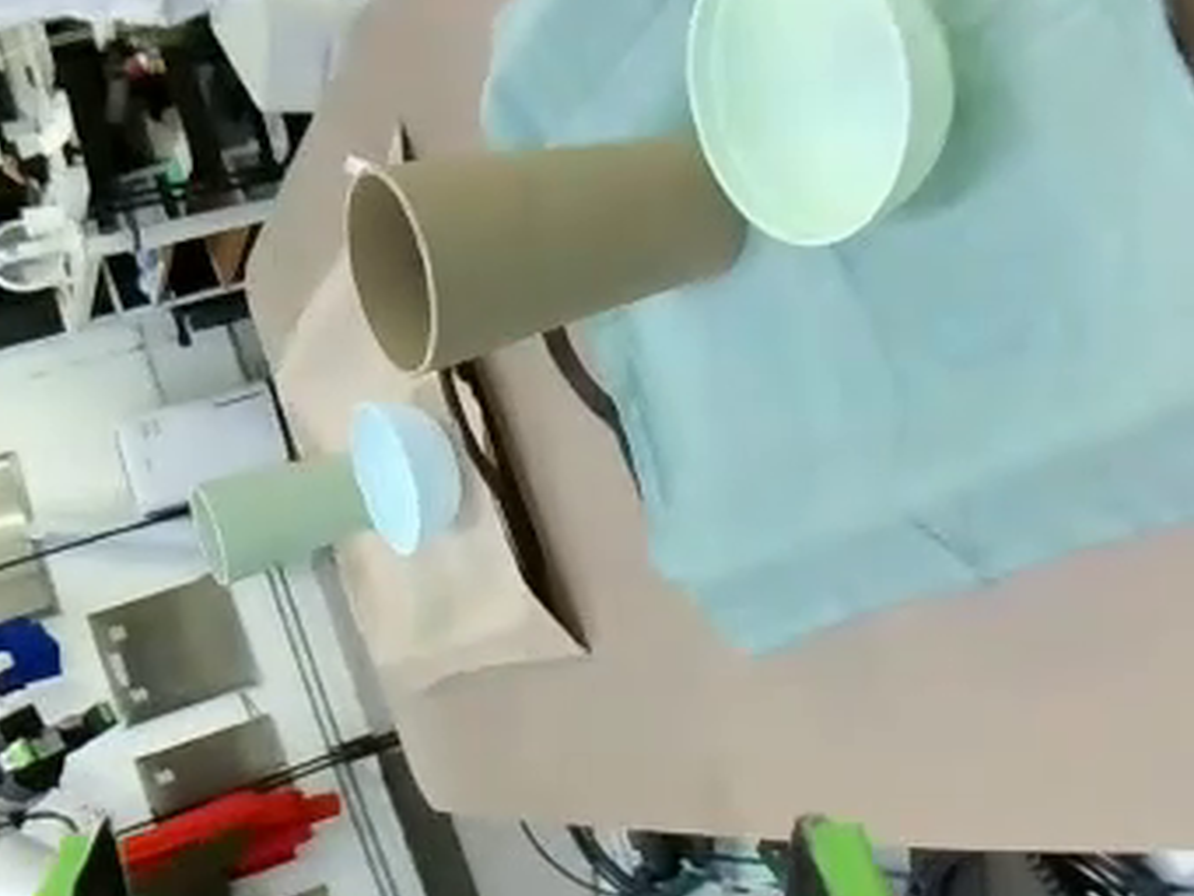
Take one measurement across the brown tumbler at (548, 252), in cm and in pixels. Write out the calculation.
Physical span ≈ 7.0 cm
Edge pixels: (521, 156), (568, 321)
Apparent span = √((568 − 521)² + (321 − 156)²) = 172 px
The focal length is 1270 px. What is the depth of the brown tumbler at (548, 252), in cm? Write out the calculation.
Distance = focal length × physical span ÷ apparent span = 1270 × 7.0 ÷ 172 = 51.7 cm
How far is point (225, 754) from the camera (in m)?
4.453
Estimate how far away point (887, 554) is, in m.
0.507
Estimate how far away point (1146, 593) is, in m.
0.403
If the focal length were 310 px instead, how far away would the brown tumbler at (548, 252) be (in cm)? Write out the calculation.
Distance = focal length × physical span ÷ apparent span = 310 × 7.0 ÷ 172 = 12.6 cm
